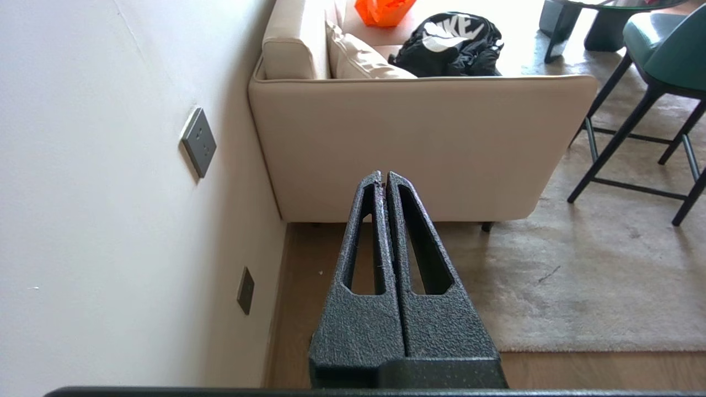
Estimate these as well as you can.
200 cm: is the spot at pixel (423, 162) farther than that from the camera?
No.

200 cm: is the spot at pixel (295, 134) farther than that from the camera?
No.

16 cm: is the spot at pixel (89, 347) farther than that from the camera?
Yes.

